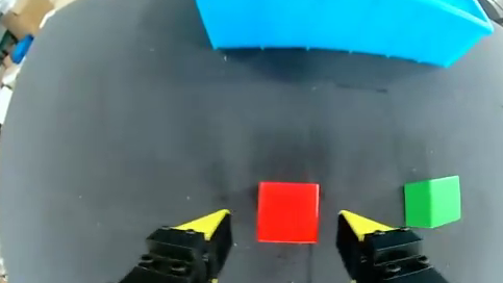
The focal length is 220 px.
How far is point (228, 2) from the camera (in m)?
0.113
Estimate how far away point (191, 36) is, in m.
0.160
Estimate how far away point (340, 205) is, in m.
0.128
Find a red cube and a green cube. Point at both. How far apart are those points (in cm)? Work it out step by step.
Red cube: at (287, 220), depth ≈ 9.9 cm
Green cube: at (433, 204), depth ≈ 10.3 cm
Difference in the image plane ≈ 8.7 cm
Depth difference = 10.3 - 9.9 = 0.4 cm
Total distance = √(difference in the image plane² + depth difference²) = √(8.7² + 0.4²) = 8.7 cm
